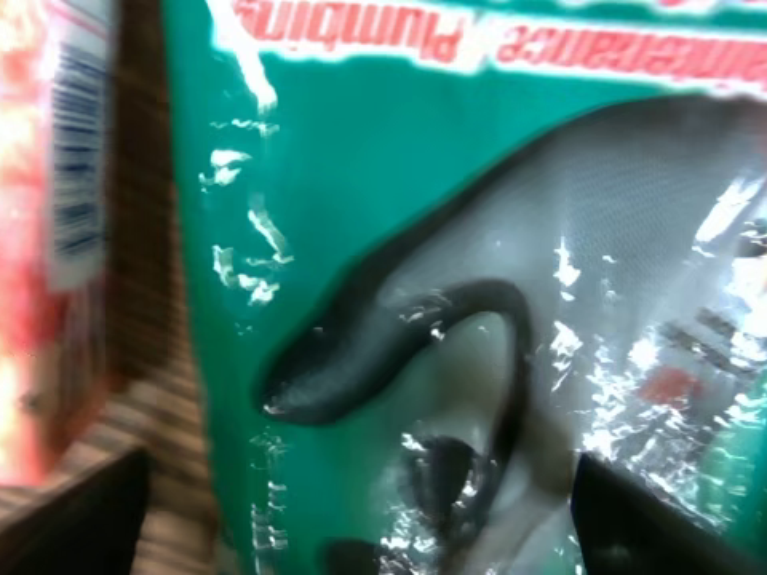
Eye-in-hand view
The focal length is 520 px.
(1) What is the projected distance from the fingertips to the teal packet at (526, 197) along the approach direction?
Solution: 14 mm
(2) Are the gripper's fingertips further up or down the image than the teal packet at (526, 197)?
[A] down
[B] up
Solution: [A] down
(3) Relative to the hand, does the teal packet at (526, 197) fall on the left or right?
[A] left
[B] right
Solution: [B] right
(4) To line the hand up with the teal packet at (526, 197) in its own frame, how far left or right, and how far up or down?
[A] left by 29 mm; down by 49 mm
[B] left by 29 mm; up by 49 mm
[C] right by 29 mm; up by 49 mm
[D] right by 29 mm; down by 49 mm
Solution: [C] right by 29 mm; up by 49 mm
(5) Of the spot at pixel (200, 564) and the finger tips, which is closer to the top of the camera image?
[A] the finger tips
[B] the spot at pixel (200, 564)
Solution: [A] the finger tips
